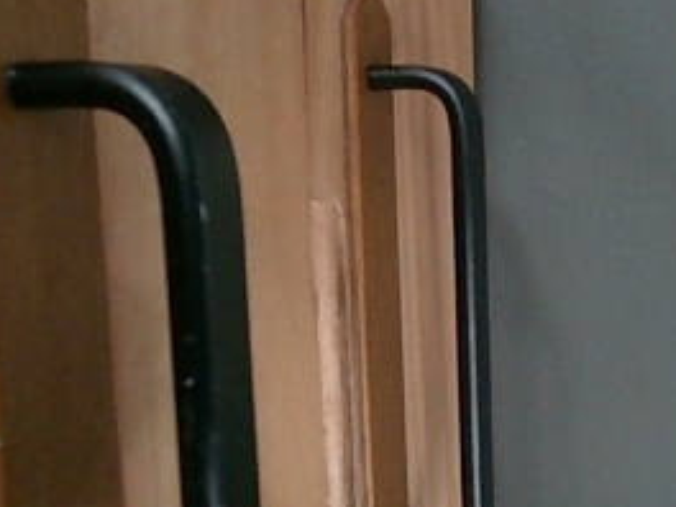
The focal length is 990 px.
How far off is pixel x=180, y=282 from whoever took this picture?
Roughly 0.146 metres from the viewpoint.
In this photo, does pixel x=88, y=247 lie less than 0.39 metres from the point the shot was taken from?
yes
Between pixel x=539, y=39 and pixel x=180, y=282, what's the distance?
Just about 0.284 metres.
